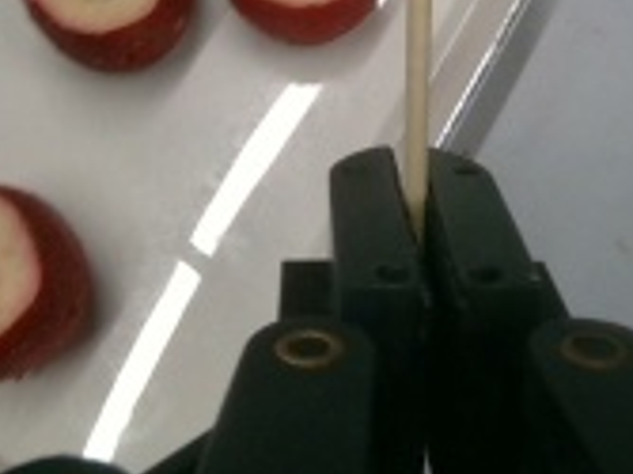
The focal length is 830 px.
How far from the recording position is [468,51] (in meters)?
0.15

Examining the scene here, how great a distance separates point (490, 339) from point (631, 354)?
12 mm

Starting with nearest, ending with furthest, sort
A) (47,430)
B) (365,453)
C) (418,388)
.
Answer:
(365,453), (418,388), (47,430)

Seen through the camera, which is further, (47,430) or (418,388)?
(47,430)

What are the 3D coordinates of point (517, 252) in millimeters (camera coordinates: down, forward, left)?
(1, 81, -20)

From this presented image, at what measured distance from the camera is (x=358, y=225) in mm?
87

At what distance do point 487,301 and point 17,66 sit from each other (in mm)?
112

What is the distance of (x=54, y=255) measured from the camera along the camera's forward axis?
0.419 feet

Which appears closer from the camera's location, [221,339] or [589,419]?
[589,419]

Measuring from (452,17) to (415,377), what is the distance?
91 mm

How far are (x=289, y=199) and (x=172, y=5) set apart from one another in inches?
1.54

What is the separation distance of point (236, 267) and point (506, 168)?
5.1cm

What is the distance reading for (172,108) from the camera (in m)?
0.15

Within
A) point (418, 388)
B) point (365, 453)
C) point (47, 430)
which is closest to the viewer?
point (365, 453)

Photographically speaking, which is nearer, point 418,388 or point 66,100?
point 418,388

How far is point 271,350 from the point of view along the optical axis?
71 mm

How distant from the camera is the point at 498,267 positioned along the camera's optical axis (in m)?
0.08

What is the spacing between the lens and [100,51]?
0.14m

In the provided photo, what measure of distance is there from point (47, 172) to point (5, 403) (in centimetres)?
4.1

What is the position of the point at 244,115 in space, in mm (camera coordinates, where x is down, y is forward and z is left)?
(-22, 149, 13)

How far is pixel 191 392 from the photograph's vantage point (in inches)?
5.56

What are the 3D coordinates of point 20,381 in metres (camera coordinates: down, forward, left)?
(0.024, 0.143, 0.051)

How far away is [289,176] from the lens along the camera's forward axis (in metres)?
0.15
